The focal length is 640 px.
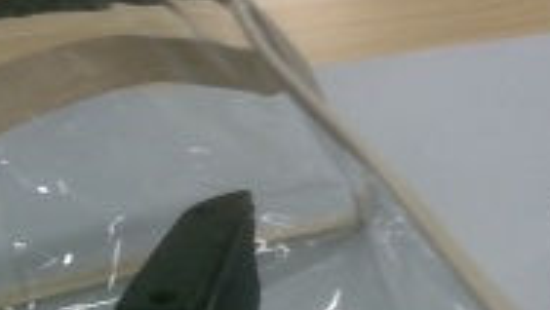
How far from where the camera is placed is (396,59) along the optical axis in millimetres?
447

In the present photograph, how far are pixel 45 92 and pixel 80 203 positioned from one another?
4.35 inches

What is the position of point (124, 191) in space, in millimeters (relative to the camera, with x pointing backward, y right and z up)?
(-369, -83, -21)

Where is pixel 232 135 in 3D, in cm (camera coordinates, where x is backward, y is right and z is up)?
(-39.8, -2.5, 1.1)

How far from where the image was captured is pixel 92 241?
35.0 cm

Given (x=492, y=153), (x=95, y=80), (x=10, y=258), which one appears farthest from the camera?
(x=492, y=153)

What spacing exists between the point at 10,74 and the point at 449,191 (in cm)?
25.1

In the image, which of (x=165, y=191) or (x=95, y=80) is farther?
(x=165, y=191)

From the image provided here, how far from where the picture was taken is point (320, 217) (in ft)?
1.191

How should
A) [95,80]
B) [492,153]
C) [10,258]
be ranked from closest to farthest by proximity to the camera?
[95,80], [10,258], [492,153]

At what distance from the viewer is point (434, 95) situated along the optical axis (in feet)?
1.414

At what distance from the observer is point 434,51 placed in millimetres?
455

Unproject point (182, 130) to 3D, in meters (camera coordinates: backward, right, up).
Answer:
(-0.397, -0.054, 0.014)

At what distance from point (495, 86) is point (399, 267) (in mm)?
166

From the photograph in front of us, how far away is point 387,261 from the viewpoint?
356 millimetres

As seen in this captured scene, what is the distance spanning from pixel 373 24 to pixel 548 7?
6.54 inches

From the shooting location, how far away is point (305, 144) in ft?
1.307

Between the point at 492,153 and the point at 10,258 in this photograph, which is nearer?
the point at 10,258

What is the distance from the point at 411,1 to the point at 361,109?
14.7cm

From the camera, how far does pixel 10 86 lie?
0.260m

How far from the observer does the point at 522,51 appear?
46.4 centimetres

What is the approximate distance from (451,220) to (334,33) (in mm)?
182
